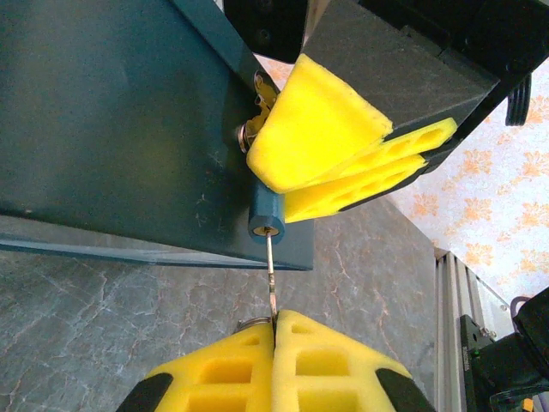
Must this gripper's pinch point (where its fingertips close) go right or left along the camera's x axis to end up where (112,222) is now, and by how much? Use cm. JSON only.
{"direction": "left", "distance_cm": 3.2}

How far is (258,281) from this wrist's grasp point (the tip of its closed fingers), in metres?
0.209

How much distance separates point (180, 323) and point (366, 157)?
0.183 meters

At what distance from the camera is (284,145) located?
0.093 m

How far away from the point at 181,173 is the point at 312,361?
2.11 inches

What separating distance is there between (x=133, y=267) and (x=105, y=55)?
0.195 meters

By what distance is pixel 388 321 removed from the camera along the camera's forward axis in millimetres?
381

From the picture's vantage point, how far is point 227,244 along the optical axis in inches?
4.02

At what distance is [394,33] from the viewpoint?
10.2 cm

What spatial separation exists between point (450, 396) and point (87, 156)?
42.6 cm

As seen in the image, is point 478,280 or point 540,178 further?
point 478,280

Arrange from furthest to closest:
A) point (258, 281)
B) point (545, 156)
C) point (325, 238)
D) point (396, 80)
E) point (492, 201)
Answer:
1. point (492, 201)
2. point (545, 156)
3. point (325, 238)
4. point (258, 281)
5. point (396, 80)

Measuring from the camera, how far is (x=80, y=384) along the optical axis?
0.170m

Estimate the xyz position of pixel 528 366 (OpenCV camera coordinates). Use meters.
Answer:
(0.284, 0.175, 0.368)

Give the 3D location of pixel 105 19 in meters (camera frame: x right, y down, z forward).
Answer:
(-0.032, -0.036, 0.065)

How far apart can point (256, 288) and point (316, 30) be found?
231 mm

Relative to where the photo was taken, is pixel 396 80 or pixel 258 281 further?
pixel 258 281

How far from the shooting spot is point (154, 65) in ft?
0.254

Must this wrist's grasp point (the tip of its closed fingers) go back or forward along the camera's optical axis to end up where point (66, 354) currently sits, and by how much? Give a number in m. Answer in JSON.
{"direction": "forward", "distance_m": 0.082}

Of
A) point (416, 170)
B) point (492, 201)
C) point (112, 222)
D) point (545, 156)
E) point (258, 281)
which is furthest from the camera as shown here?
point (492, 201)

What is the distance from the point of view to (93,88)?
6.2cm

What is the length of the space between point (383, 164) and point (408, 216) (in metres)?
0.666

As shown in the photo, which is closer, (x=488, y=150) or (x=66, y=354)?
(x=66, y=354)

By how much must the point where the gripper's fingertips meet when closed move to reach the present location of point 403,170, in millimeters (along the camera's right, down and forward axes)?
(48, -48, 30)

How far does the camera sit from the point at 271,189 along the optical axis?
0.096m

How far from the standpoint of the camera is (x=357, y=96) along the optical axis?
9.0 cm

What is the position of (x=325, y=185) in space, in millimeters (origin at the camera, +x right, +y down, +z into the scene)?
(18, -7, 111)
